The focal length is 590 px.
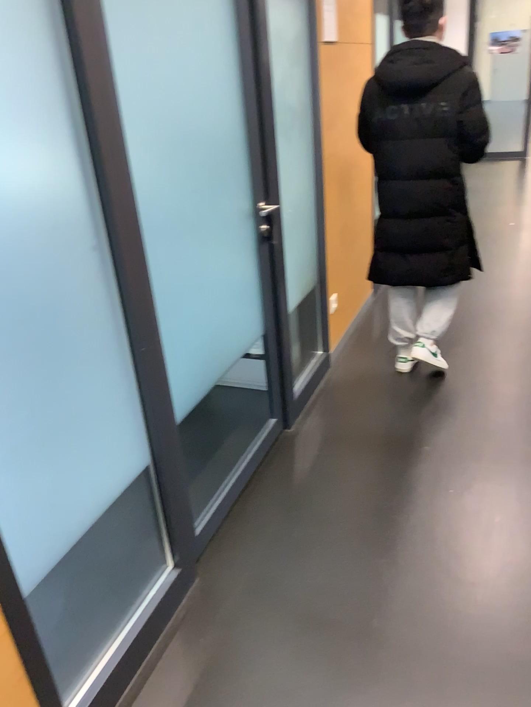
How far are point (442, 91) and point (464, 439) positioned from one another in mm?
1452

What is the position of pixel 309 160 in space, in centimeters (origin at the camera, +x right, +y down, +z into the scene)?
(20, -83, 262)

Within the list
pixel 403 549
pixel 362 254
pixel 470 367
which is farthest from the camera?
pixel 362 254

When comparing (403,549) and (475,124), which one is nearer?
(403,549)

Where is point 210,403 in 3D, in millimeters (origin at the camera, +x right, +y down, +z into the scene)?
(-268, 285, 2904)

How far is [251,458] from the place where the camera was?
7.86 ft

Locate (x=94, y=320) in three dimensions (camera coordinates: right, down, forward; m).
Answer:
(-0.40, -0.06, 1.36)

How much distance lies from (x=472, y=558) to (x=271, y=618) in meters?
0.68

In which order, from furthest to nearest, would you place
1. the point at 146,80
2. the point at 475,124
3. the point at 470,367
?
1. the point at 470,367
2. the point at 475,124
3. the point at 146,80

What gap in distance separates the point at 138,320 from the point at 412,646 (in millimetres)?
1160

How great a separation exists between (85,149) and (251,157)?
0.91 metres

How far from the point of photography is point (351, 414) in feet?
9.03

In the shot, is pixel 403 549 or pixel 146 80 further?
pixel 403 549

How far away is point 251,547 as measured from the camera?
6.62ft

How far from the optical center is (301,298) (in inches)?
111

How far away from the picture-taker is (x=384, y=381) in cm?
300

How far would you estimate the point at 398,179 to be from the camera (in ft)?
8.67

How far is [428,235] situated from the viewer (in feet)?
8.77

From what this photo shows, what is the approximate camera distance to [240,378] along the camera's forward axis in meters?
3.06

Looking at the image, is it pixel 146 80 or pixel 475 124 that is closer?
pixel 146 80

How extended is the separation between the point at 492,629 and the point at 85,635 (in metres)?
1.16

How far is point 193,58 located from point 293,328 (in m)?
1.42

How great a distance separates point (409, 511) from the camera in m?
2.12
